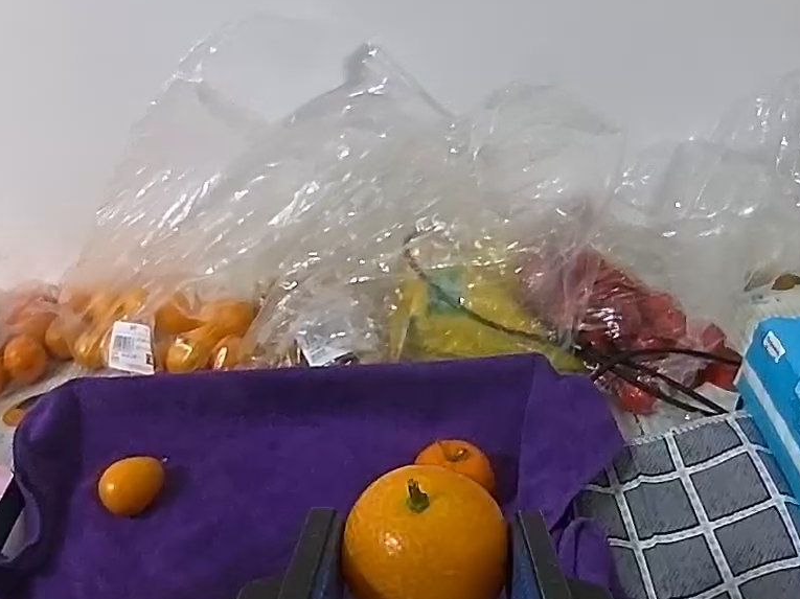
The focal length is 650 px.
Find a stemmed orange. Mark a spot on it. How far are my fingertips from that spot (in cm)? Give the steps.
Where the fingertips would meet: pixel (431, 542), depth ~ 12.9 cm
Stemmed orange: pixel (425, 555), depth ~ 10.0 cm
Ahead = object depth - fingertip depth = 10.0 - 12.9 = -2.9 cm
Right of the fingertips ~ -0.1 cm
Down from the fingertips ~ -0.6 cm
Distance = sqrt(ahead**2 + right**2 + down**2) = sqrt((-2.9)**2 + (-0.1)**2 + (-0.6)**2) = 3.0 cm
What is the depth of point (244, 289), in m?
0.46
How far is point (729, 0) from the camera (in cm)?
39.9
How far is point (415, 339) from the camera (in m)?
0.42
